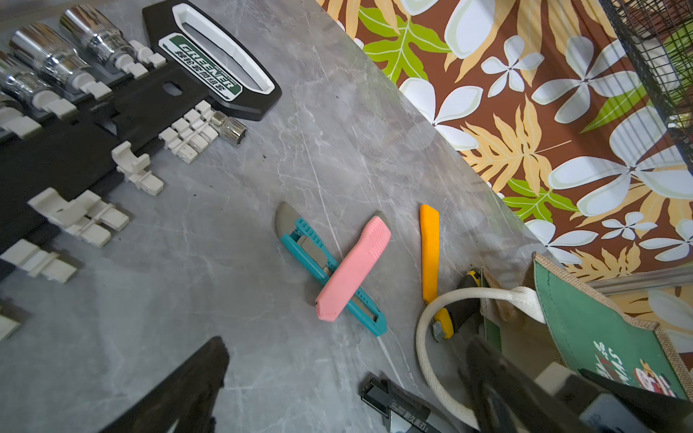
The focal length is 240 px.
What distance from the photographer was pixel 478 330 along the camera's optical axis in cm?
35.7

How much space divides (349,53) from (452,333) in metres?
0.462

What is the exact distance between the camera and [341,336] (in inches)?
9.14

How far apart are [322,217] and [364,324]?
0.114 m

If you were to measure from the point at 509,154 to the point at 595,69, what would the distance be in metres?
0.190

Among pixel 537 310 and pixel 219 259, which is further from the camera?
pixel 537 310

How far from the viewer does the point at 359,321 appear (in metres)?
0.250

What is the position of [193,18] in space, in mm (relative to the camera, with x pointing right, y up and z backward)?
(-158, 191, -253)

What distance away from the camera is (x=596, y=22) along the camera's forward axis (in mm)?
384

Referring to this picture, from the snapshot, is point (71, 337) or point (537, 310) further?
point (537, 310)

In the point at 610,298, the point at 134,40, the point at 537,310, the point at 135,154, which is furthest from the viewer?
the point at 610,298

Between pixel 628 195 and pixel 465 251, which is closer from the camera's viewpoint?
pixel 465 251

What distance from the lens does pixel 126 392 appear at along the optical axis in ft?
0.464

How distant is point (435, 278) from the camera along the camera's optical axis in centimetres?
33.0

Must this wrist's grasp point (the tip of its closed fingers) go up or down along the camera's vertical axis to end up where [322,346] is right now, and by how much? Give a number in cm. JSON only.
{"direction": "down", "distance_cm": 6.1}

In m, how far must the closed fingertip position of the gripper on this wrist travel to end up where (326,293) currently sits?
0.118

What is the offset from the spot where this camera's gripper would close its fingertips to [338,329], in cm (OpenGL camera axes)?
(-0.6, -5.4, -13.7)

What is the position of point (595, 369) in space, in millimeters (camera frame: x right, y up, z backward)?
(279, -162, -269)

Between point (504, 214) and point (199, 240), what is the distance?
0.639 metres

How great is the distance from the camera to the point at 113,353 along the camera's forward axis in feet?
0.473

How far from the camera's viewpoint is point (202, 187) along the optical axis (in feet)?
0.686

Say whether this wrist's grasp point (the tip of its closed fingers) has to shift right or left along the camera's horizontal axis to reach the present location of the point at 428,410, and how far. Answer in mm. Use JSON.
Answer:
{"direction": "right", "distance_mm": 82}

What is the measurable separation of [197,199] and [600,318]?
1.646 ft

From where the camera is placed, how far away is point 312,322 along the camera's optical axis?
220mm

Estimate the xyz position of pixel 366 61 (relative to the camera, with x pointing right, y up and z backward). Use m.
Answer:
(0.042, 0.277, -0.472)

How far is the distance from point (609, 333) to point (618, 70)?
0.408 metres

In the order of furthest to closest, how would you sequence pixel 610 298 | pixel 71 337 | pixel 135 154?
pixel 610 298 > pixel 135 154 > pixel 71 337
